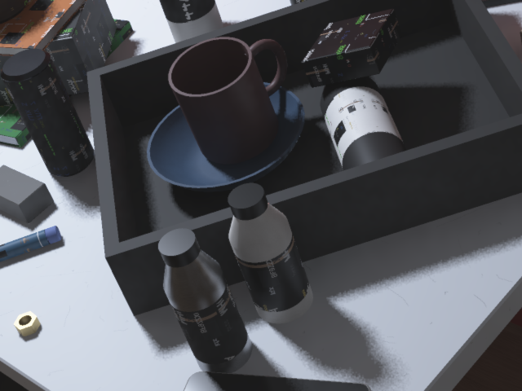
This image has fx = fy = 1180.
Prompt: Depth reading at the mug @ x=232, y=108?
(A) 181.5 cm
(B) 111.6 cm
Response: B

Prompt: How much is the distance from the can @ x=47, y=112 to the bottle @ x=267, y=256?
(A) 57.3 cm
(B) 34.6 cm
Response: B

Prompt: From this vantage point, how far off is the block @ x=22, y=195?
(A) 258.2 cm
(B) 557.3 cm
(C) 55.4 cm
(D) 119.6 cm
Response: D

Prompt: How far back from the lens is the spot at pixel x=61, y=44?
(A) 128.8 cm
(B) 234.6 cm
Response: A

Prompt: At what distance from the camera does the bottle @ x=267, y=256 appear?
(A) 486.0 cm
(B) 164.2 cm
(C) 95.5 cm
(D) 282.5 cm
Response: C

